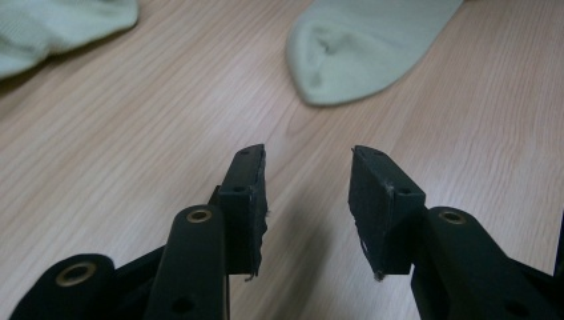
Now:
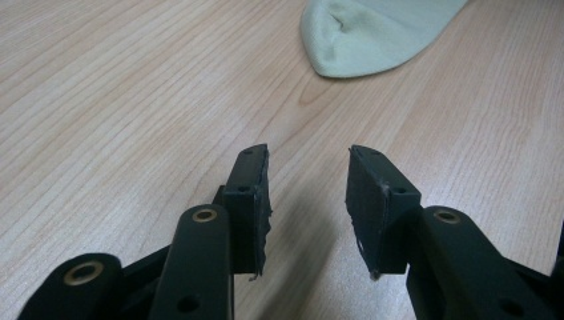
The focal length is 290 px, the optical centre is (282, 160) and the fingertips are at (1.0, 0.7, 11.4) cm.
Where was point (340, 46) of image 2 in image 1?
[326, 71]
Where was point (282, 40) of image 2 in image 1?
[267, 67]
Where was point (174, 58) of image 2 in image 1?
[160, 92]
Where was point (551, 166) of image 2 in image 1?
[545, 185]
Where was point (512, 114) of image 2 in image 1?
[504, 131]
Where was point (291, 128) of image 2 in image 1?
[281, 160]
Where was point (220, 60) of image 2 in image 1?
[205, 93]
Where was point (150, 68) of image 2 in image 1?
[137, 105]
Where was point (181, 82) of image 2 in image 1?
[168, 117]
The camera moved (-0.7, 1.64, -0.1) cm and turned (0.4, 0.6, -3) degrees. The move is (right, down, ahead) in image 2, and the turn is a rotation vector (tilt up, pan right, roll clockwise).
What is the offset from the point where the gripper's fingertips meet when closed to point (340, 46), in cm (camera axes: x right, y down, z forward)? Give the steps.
Match in image 1: (326, 71)
Lens distortion: small
With the camera's turn undone = (326, 71) rotated by (-0.4, -0.6, 3) degrees = (327, 76)
Shift in y = 76 - 46 = 30 px
Pixels from centre = 76 - 160 = -84 px
Depth = (focal length · move down - pixels from centre · move ahead) / shift = (290 · 1.64 - (-84) · (-0.1)) / 30 = (475.6 - 8.4) / 30 = 467.2 / 30 = 15.6 cm
Right of the camera = (x - centre x) · depth / focal length = (340 - 282) · 15.6 / 290 = 3.1 cm
Down from the camera = (y - centre y) · depth / focal length = (46 - 160) · 15.6 / 290 = -6.1 cm
From the fingertips = (right, down, depth) - fingertips = (3.1, -6.1, 15.6) - (1.0, 0.7, 11.4) = (2.1, -6.8, 4.2) cm
Between the fingers? no
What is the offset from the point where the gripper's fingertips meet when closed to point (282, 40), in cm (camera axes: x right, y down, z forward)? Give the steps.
Match in image 1: (267, 67)
Lens distortion: small
With the camera's turn undone = (267, 67) rotated by (-0.4, -0.6, 3) degrees = (269, 68)
Shift in y = 68 - 40 = 28 px
Pixels from centre = 68 - 160 = -92 px
Depth = (focal length · move down - pixels from centre · move ahead) / shift = (290 · 1.64 - (-92) · (-0.1)) / 28 = (475.6 - 9.2) / 28 = 466.4 / 28 = 16.7 cm
Right of the camera = (x - centre x) · depth / focal length = (282 - 282) · 16.7 / 290 = 0.0 cm
Down from the camera = (y - centre y) · depth / focal length = (40 - 160) · 16.7 / 290 = -6.9 cm
From the fingertips = (right, down, depth) - fingertips = (0.0, -6.9, 16.7) - (1.0, 0.7, 11.4) = (-1.0, -7.6, 5.3) cm
Between the fingers? no
